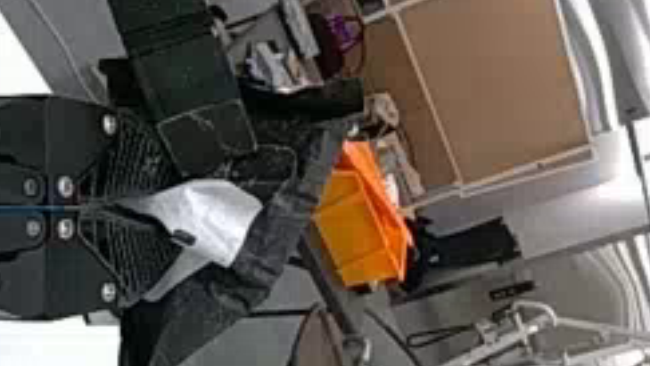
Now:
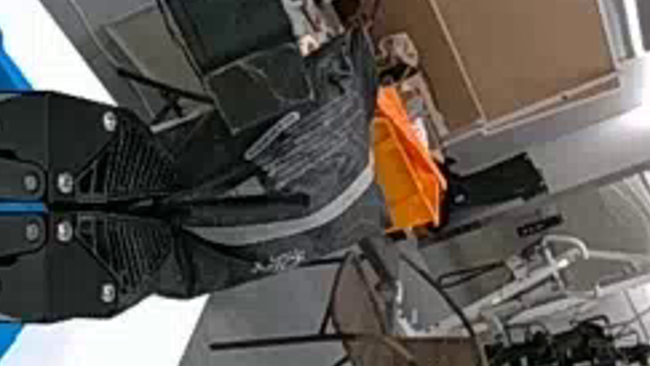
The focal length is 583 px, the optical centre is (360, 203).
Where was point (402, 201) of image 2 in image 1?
[368, 255]
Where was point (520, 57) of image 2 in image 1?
[498, 124]
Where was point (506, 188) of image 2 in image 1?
[482, 251]
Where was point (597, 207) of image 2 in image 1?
[570, 275]
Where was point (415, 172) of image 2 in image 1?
[382, 226]
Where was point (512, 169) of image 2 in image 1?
[488, 233]
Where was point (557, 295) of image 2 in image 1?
[525, 361]
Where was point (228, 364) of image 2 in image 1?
out of view
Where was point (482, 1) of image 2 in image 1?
[464, 68]
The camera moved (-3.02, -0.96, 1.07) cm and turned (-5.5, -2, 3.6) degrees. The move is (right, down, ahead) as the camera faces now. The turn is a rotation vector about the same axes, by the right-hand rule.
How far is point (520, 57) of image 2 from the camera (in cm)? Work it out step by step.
Same point in image 1: (498, 124)
Lens distortion: small
Corrected for the turn = (498, 124) rotated by (5.5, 2, -3.6) degrees = (515, 56)
Shift in x = 515 - 520 = -5 px, too small to triangulate
Depth by eye ~ 349.9 cm
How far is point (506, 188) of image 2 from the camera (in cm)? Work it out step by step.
Same point in image 1: (482, 251)
Lens distortion: small
Corrected for the turn = (482, 251) rotated by (5.5, 2, -3.6) degrees = (504, 187)
Shift in x = 504 - 506 = -2 px, too small to triangulate
Depth by eye ~ 508.6 cm
